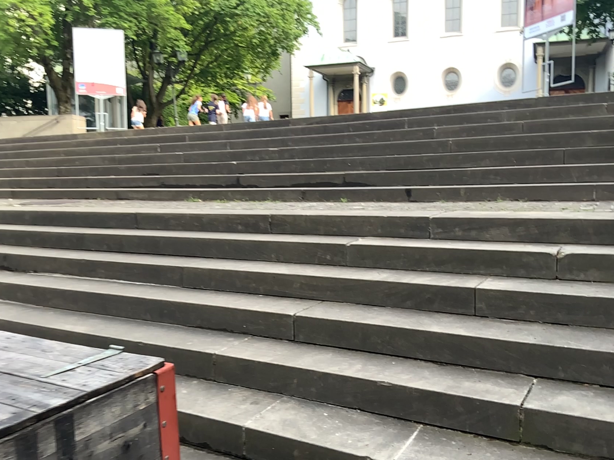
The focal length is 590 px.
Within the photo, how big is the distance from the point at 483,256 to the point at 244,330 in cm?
135

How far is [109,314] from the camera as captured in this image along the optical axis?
11.8 feet

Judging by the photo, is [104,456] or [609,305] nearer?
[104,456]

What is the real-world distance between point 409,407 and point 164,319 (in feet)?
5.21

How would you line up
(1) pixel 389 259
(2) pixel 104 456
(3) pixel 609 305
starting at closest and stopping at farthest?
(2) pixel 104 456 < (3) pixel 609 305 < (1) pixel 389 259

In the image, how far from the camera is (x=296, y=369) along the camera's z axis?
105 inches

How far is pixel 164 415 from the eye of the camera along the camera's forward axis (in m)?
1.58

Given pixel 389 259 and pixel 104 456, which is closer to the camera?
pixel 104 456

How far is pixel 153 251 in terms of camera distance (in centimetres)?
428

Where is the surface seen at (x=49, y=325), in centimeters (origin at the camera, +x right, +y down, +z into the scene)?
(-162, 60, 370)

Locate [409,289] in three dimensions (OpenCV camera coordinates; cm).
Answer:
(54, 31, 308)

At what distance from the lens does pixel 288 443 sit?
2.31 meters

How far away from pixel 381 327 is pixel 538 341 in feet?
2.39

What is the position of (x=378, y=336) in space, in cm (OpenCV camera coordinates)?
(34, 51, 280)

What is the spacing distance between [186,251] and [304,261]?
987mm

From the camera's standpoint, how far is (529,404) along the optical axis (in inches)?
86.2

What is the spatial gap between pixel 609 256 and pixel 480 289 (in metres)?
0.64

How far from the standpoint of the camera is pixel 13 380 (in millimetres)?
1443

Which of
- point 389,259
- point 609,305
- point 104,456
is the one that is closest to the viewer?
point 104,456

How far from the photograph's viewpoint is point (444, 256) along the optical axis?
10.7 feet

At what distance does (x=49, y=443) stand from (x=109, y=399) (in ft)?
0.56

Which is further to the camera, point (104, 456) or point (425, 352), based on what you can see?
point (425, 352)

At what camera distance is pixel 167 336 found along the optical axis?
3.18 metres
